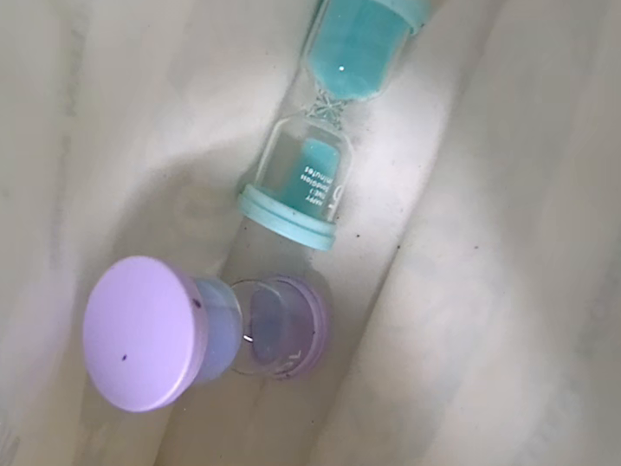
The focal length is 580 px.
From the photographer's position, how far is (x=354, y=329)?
26.0 centimetres

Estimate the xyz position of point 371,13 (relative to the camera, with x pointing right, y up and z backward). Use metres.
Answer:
(0.022, 0.078, -0.223)

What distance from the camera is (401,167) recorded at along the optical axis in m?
0.254

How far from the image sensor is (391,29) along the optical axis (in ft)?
0.746

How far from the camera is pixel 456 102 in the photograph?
247mm

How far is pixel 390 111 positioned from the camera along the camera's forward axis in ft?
0.829

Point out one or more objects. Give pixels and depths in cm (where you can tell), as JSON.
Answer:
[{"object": "teal hourglass", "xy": [335, 94], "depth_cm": 24.4}, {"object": "purple hourglass", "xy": [199, 341]}]

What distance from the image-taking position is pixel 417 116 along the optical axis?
251 millimetres

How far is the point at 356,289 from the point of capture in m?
0.259

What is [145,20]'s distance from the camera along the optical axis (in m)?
0.152
